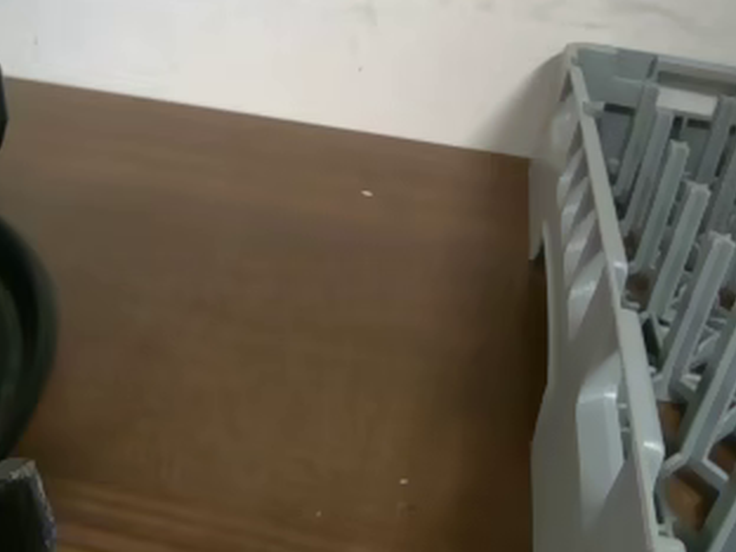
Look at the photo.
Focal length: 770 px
Distance of the point at (196, 418) from the lens?
[A] 34.2 centimeters
[B] 3.9 centimeters
[C] 16.6 centimeters
[D] 8.0 centimeters
Answer: A
Less than 60 centimeters from the camera: is that where the point at (369, 432) is?
[A] Yes
[B] No
Answer: A
Which one's nearer, the point at (265, 506) or the point at (642, 180)?
[A] the point at (265, 506)
[B] the point at (642, 180)
Answer: A
Does the camera see the point at (230, 251) at a greater distance than the point at (333, 548)?
[A] Yes
[B] No
Answer: A
Q: distance between the point at (590, 267) and the point at (265, 506)?
[A] 26.2 centimeters
[B] 16.0 centimeters
Answer: B
What's the straight distance from the point at (642, 180) over to the point at (230, 251)?
[A] 59.6 centimeters
[B] 13.7 centimeters
[C] 28.6 centimeters
Answer: C
how far between the point at (333, 548) and the point at (196, 418)
[A] 6.0 centimeters
[B] 8.7 centimeters
Answer: B
Let me know whether the point at (590, 267) is farther from the camera than 70 centimeters.
[A] Yes
[B] No
Answer: B
